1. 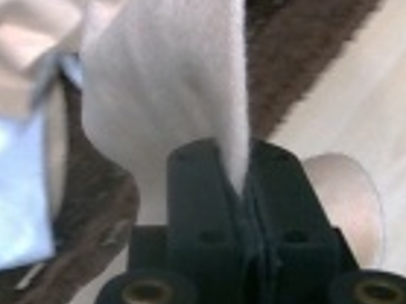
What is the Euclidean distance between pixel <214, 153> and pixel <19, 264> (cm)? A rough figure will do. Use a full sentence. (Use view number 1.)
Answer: In the real scene, pixel <214, 153> and pixel <19, 264> are separated by 19 centimeters, point to point.
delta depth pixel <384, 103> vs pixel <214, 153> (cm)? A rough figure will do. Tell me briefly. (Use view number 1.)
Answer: The extra depth of pixel <384, 103> over pixel <214, 153> is 26 centimeters.
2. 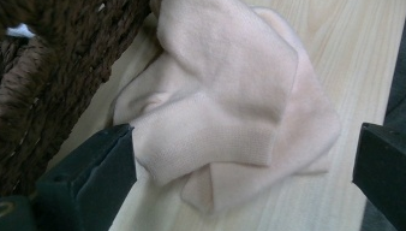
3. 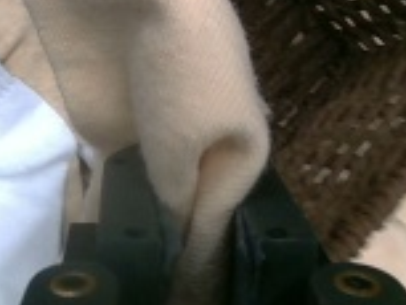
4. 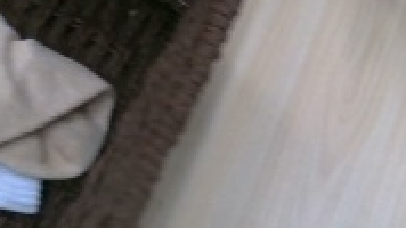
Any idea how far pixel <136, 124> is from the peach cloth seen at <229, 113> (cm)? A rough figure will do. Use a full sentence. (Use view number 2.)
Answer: A straight line from pixel <136, 124> to the peach cloth seen at <229, 113> would be 5 centimeters long.
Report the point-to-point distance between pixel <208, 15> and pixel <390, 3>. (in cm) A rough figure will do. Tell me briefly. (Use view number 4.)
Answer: The distance of pixel <208, 15> from pixel <390, 3> is about 23 centimeters.
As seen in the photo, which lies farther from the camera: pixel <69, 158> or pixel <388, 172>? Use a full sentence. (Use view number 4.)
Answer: Depth comparison of pixel <69, 158> and pixel <388, 172>: the farther is pixel <388, 172>.
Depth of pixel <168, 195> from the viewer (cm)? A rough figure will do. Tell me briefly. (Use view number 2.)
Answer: Looking through the camera, pixel <168, 195> is about 14 centimeters away.
